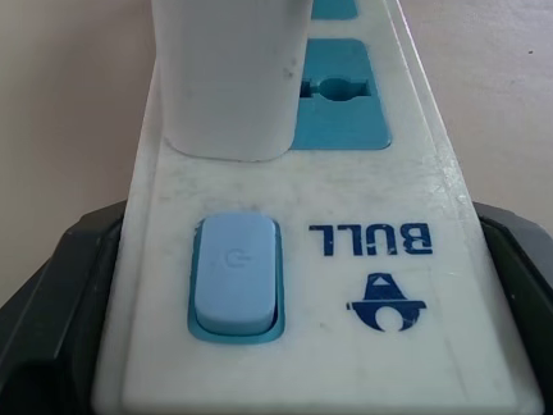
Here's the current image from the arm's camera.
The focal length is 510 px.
In this picture, how far from the camera is the surface at <360, 276> in centimetres?
=> roughly 7.7 centimetres
Tell me the distance between the camera and the surface at <191, 181>. Report lengths in centimetres.
=> roughly 8.7 centimetres
Tell me the distance from the viewpoint to the surface at <237, 128>. Report lengths in centimetres.
=> roughly 8.5 centimetres
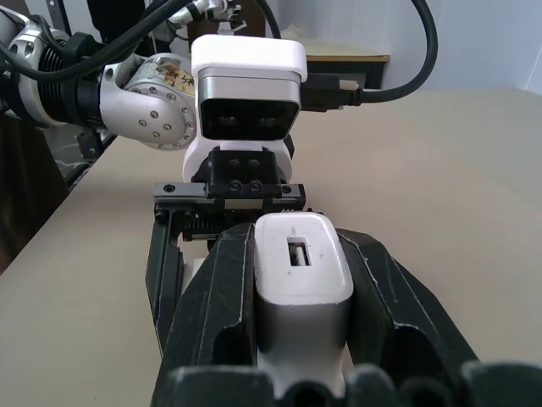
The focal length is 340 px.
In this picture, how far from the camera is the surface at <297, 360> in centimetres?
=> roughly 7.8 centimetres
Tell me the distance between the camera and the surface at <279, 126>. Report lengths in centimetres.
=> roughly 15.5 centimetres
Tell me the distance from the viewpoint to the surface at <22, 92>. Report lengths in centimetres.
=> roughly 22.8 centimetres
